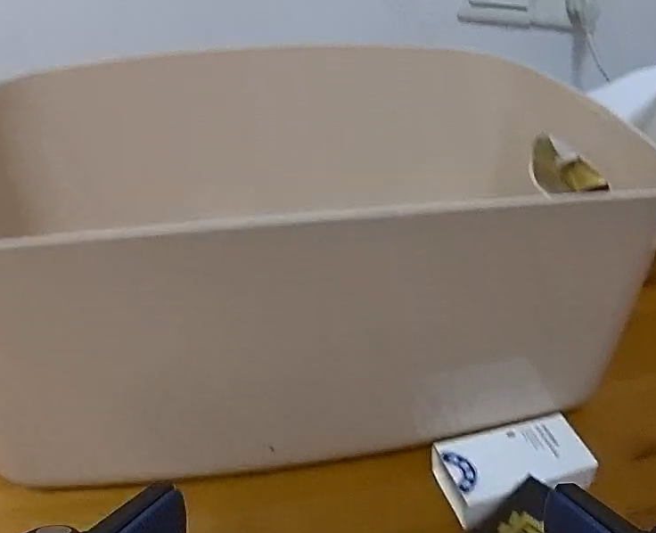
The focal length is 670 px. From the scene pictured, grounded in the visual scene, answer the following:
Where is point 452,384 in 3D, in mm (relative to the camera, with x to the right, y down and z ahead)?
(44, 41, 228)

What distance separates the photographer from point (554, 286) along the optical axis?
8.26 inches

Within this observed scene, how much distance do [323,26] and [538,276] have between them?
1.509 ft

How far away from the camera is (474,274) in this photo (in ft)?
0.65

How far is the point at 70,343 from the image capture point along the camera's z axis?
18.4cm

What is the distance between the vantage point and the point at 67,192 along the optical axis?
346 mm

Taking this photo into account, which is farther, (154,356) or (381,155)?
(381,155)

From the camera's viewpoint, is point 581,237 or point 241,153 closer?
point 581,237

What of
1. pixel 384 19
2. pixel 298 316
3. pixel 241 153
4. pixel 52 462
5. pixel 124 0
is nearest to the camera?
pixel 298 316

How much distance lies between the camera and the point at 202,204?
1.223ft

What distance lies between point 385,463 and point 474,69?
228 millimetres

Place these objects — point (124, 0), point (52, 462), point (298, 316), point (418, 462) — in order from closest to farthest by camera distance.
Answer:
1. point (298, 316)
2. point (52, 462)
3. point (418, 462)
4. point (124, 0)

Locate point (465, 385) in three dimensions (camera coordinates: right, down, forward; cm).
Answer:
(4.9, 4.2, 23.0)

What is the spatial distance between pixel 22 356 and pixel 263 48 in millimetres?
220

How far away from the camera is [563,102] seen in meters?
0.31

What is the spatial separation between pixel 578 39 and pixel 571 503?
2.187ft

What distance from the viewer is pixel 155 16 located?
0.55 metres

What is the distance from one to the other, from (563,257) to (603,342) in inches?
2.28

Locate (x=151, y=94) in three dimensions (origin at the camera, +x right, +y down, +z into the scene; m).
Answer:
(-0.093, -0.092, 0.336)

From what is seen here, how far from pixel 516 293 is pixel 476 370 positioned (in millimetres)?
34

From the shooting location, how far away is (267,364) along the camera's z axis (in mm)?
202

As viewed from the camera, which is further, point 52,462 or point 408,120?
point 408,120

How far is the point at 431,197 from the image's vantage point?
399 mm
